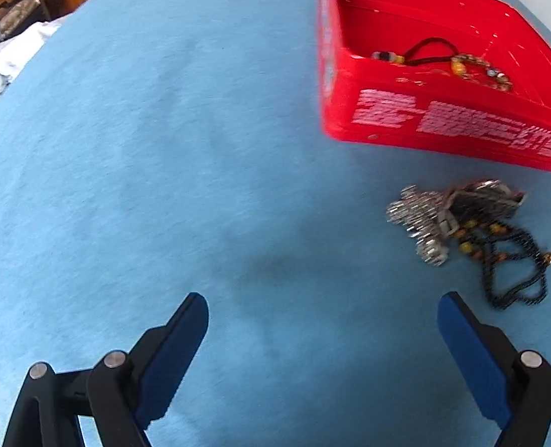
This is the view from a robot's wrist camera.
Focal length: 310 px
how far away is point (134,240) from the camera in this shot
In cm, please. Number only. 17.1
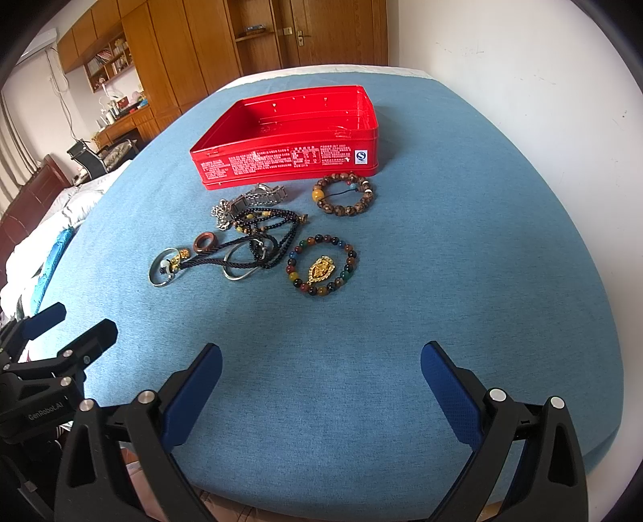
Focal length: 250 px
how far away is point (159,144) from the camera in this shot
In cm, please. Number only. 50.4
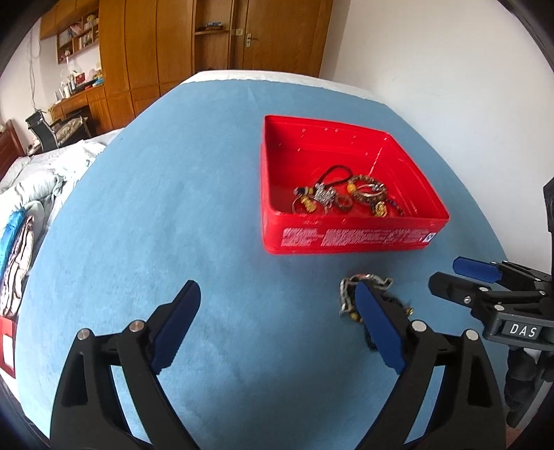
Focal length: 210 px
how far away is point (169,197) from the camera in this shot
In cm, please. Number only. 27.8
